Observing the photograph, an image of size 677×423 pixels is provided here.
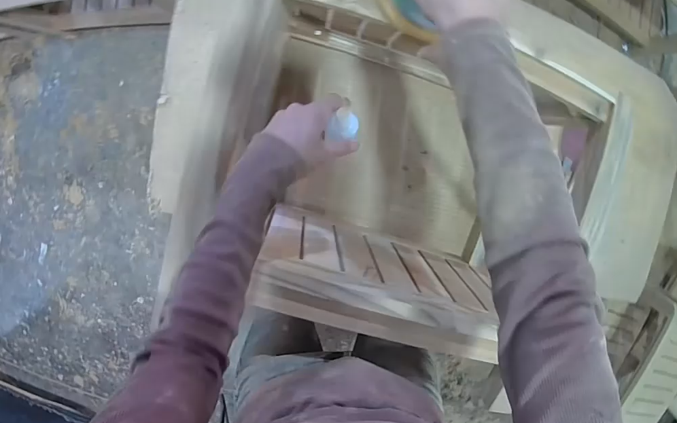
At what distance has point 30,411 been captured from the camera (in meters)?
1.155

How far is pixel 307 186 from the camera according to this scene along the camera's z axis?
0.734m

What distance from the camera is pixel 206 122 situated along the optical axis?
40.1cm

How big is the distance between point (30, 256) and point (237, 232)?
130.7 centimetres

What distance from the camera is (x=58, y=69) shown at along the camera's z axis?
1056 millimetres

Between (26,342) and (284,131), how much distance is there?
5.200ft

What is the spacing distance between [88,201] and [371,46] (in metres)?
1.021

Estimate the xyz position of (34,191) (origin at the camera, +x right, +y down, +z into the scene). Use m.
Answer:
(-1.006, -0.069, 1.132)

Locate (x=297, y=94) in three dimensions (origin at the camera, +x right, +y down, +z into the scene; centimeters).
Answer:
(-6.7, -19.9, 69.3)

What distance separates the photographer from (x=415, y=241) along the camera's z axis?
2.463 ft

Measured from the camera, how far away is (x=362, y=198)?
740 millimetres

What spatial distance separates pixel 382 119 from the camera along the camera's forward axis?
2.355 ft

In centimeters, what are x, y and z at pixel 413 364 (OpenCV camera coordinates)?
(11.5, 22.1, 57.7)

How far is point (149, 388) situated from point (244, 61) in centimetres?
31.7

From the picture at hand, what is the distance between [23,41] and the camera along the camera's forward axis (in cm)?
100.8

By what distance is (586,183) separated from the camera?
0.461 meters
